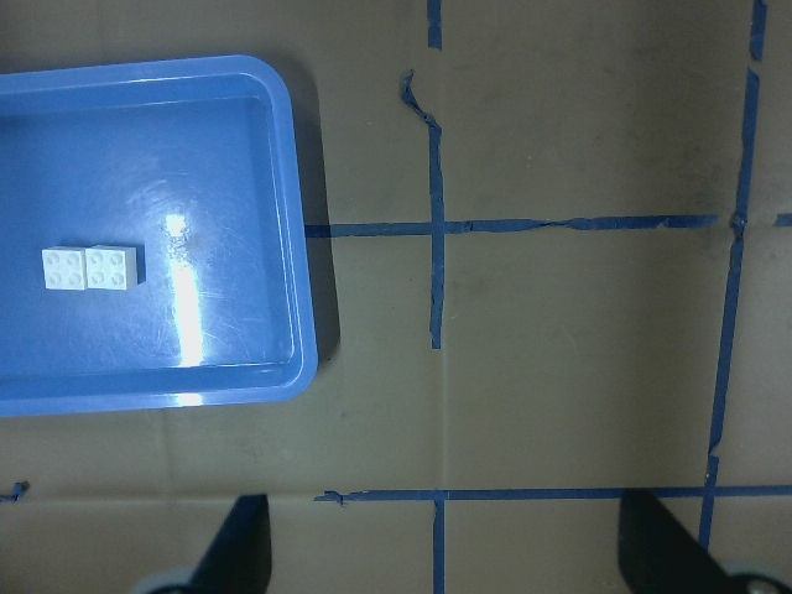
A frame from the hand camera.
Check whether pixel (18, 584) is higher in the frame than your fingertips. no
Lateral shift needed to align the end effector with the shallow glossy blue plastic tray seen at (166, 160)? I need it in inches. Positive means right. -7.7
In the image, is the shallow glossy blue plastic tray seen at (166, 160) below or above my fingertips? above
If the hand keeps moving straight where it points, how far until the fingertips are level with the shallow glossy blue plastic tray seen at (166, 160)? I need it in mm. 306
